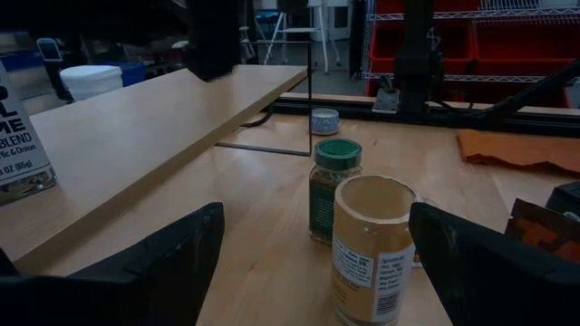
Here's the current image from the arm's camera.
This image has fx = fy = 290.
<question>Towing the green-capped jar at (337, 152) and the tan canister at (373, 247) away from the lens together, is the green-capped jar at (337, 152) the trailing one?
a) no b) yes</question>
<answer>a) no</answer>
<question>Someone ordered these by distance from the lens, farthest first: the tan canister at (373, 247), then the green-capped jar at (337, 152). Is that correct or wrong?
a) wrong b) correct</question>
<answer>a) wrong</answer>
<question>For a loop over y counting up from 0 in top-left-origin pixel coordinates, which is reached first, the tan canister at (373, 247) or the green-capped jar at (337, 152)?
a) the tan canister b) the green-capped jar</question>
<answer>b) the green-capped jar</answer>
